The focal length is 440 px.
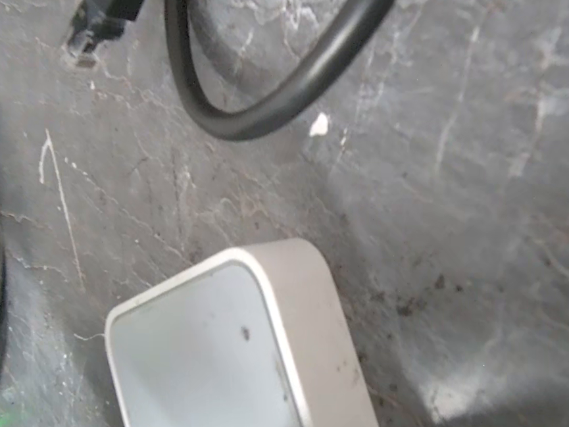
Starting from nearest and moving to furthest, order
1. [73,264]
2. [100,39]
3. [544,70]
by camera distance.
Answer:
[544,70] → [100,39] → [73,264]

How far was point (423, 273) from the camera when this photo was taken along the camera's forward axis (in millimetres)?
90

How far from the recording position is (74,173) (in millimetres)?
198

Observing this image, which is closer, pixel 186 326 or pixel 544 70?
pixel 544 70

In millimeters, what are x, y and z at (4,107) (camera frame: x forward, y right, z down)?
(245, -138, -49)

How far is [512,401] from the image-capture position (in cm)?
7.9

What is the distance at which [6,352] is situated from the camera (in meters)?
0.279

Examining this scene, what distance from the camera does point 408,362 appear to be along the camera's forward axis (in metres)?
0.094

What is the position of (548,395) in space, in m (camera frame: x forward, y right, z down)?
(0.074, 0.049, 0.032)

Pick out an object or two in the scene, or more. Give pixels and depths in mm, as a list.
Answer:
- loose plug (104, 9): 132 mm

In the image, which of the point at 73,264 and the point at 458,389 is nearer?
the point at 458,389

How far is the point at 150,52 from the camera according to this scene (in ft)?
0.501

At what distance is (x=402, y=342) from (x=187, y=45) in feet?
0.309

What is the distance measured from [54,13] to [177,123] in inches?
3.63

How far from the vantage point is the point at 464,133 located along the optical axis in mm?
83

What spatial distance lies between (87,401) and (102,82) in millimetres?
131

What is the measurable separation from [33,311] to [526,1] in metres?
0.253

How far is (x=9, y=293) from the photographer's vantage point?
0.265m
